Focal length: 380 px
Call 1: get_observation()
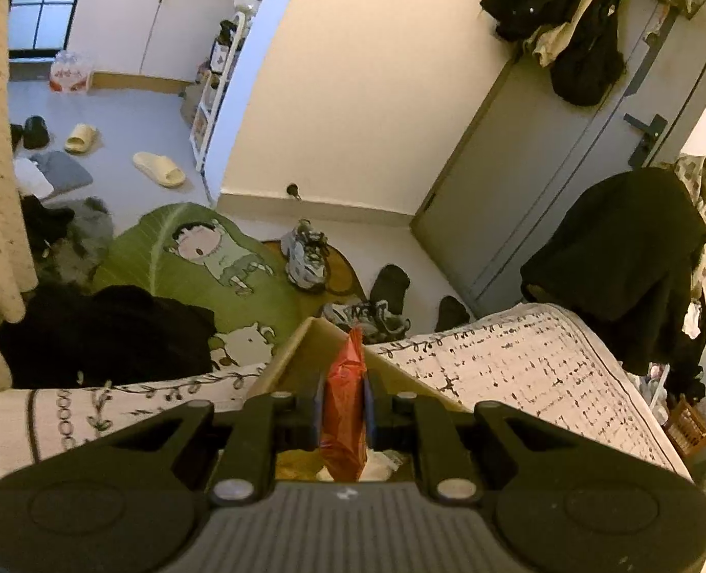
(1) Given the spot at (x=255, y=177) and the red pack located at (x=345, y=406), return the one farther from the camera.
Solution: spot at (x=255, y=177)
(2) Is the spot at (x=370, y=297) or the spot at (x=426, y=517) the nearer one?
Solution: spot at (x=426, y=517)
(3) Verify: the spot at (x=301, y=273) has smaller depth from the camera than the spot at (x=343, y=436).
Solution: no
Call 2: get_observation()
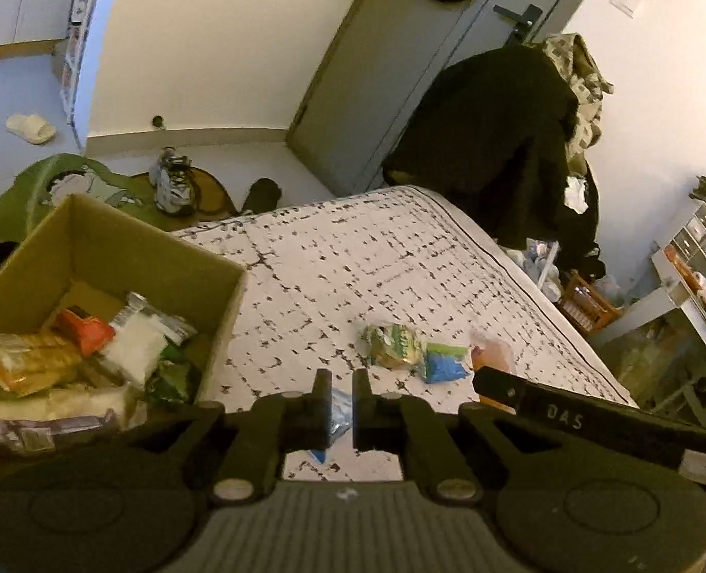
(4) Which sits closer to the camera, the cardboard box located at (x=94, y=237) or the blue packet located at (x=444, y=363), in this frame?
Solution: cardboard box
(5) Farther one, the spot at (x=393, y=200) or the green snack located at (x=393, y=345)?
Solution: spot at (x=393, y=200)
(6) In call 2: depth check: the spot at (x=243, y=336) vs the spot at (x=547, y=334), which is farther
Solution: spot at (x=547, y=334)
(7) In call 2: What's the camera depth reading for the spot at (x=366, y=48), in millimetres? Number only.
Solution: 1271
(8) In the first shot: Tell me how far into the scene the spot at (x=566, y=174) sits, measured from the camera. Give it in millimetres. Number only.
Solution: 1142
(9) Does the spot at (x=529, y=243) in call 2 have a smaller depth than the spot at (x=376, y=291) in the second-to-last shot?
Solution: yes
